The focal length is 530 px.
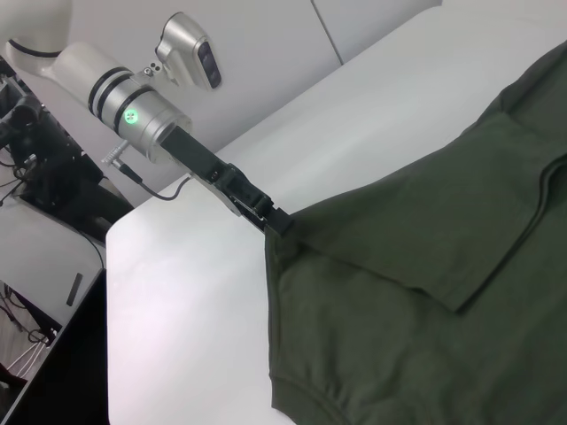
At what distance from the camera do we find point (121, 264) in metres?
0.692

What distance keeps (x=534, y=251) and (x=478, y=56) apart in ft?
1.063

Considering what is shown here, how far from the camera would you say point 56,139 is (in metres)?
1.476

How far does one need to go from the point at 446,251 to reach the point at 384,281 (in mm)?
53

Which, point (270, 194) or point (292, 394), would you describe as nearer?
point (292, 394)

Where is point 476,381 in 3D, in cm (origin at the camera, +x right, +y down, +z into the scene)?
(11.3, 10.1, 32.7)

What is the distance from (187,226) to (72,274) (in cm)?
107.5

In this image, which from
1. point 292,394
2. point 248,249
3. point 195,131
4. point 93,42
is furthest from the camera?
point 195,131

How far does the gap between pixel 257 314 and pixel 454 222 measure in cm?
19.0

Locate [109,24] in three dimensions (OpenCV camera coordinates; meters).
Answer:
(-0.229, -0.243, 0.692)

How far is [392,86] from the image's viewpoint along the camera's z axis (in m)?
0.676

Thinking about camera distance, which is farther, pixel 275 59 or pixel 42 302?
pixel 42 302

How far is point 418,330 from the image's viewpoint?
1.233 ft

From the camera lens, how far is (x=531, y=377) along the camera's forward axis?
312 millimetres

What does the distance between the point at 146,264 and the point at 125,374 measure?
169 mm

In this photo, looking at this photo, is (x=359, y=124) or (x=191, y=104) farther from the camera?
(x=191, y=104)

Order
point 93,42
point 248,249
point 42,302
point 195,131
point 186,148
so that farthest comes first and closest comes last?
point 42,302
point 195,131
point 93,42
point 248,249
point 186,148

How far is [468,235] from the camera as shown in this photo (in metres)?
0.415

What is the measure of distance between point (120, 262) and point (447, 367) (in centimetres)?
47.5

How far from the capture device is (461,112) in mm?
558

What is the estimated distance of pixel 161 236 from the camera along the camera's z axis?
69.3 centimetres

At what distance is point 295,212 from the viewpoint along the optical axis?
57.8 cm

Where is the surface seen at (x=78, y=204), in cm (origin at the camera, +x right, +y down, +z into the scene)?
(-63.9, -2.8, 164.1)
